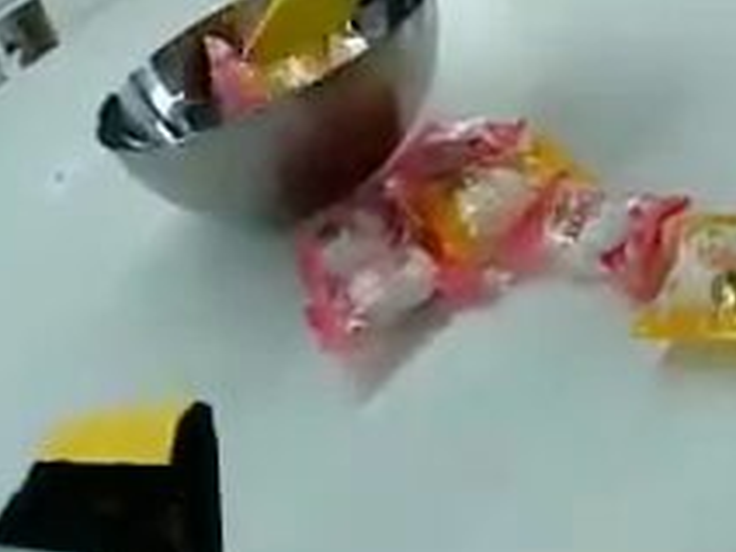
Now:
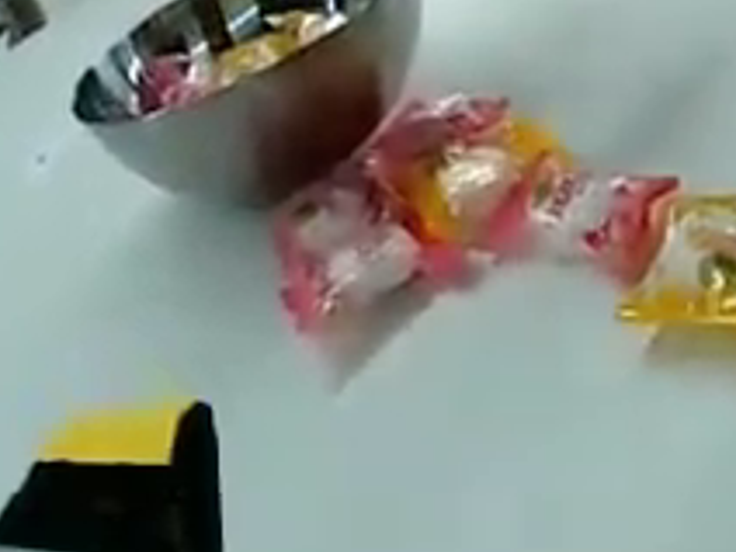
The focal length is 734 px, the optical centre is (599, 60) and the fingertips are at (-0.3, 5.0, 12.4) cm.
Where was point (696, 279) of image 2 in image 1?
[708, 296]
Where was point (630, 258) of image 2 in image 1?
[643, 276]
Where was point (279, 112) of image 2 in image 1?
[299, 135]
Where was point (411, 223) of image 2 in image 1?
[430, 245]
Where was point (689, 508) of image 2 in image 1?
[700, 514]
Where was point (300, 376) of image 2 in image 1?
[321, 392]
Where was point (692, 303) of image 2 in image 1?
[704, 319]
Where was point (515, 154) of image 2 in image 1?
[532, 175]
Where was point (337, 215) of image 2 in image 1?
[358, 236]
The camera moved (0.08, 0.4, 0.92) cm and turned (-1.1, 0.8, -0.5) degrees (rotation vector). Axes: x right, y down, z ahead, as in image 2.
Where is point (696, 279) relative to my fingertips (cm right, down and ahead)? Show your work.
In image 1: (708, 296)
Lens distortion: small
With the camera's turn undone = (708, 296) rotated by (1.1, -0.8, 0.5) degrees = (695, 281)
Parallax in y = 281 - 279 = 2 px, too small to triangulate
Estimated depth ≈ 22.0 cm
Right of the camera ≈ 3.0 cm
Down from the camera ≈ 6.8 cm
Offset = (right, down, depth) - fingertips = (3.0, 6.8, 22.0) - (-0.3, 5.0, 12.4) = (3.3, 1.8, 9.6) cm
Between the fingers? no
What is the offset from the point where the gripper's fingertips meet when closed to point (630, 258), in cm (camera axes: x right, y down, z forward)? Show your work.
In image 1: (643, 276)
Lens distortion: small
With the camera's turn undone = (643, 276) rotated by (1.1, -0.8, 0.5) degrees = (631, 261)
Parallax in y = 261 - 258 = 3 px, too small to triangulate
Estimated depth ≈ 24.7 cm
Right of the camera = (x - centre x) · depth / focal length = (630 - 599) · 24.7 / 734 = 1.0 cm
Down from the camera = (y - centre y) · depth / focal length = (258 - 60) · 24.7 / 734 = 6.7 cm
Offset = (right, down, depth) - fingertips = (1.0, 6.7, 24.7) - (-0.3, 5.0, 12.4) = (1.3, 1.7, 12.3) cm
Between the fingers? no
